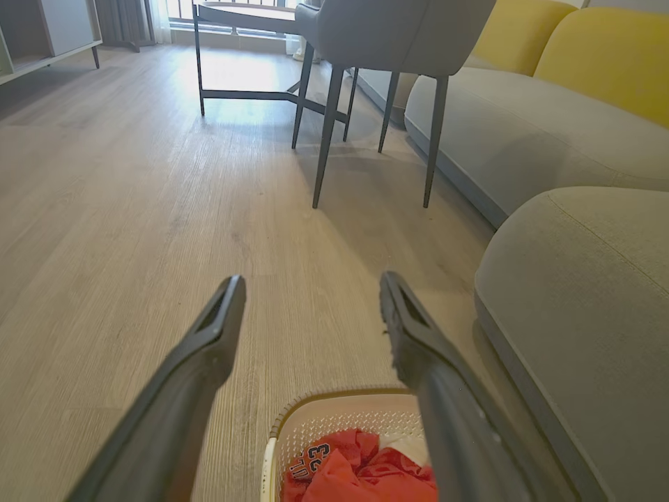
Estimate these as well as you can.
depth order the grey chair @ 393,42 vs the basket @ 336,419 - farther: the grey chair
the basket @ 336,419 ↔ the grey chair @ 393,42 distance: 84.2 centimeters
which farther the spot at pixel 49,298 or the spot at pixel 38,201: the spot at pixel 38,201
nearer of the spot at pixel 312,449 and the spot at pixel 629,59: the spot at pixel 312,449
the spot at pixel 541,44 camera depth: 165.0 centimeters
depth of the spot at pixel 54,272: 72.9 centimeters
